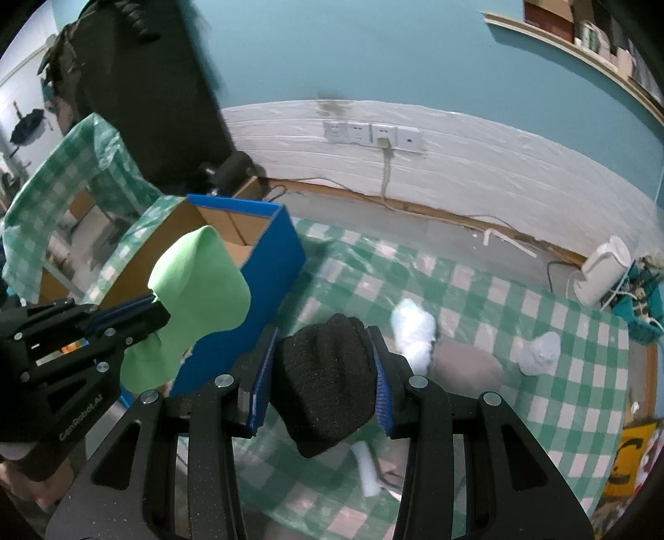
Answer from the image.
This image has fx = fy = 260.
Given the point at <198, 218> and the point at <467, 236>, the farther one from the lens is the point at <467, 236>.
Measured point to point, the point at <142, 190> and the point at <526, 221> are 129 centimeters apart.
Relative to the camera, the point at <400, 457> sits at a depth of 22 centimeters.
